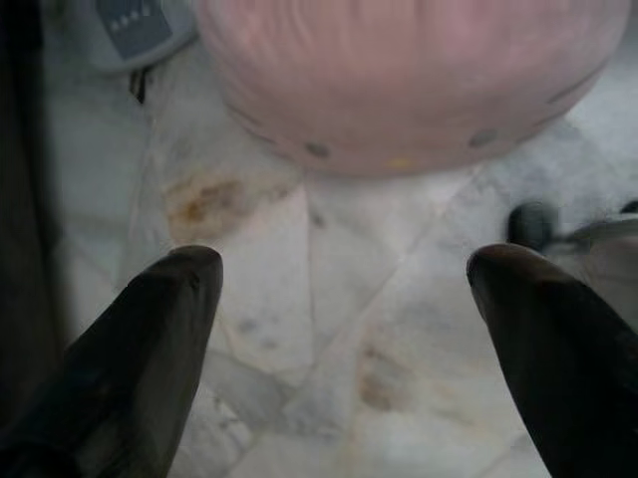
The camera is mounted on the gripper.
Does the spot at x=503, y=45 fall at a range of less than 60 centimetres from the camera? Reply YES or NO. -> YES
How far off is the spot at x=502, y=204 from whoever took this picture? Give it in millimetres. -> roughly 573 millimetres
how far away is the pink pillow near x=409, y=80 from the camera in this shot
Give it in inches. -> roughly 12.9 inches
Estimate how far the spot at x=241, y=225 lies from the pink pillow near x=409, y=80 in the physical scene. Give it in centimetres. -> roughly 40.0 centimetres
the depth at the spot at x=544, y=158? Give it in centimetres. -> roughly 55.2 centimetres
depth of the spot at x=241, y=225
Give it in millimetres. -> roughly 657 millimetres
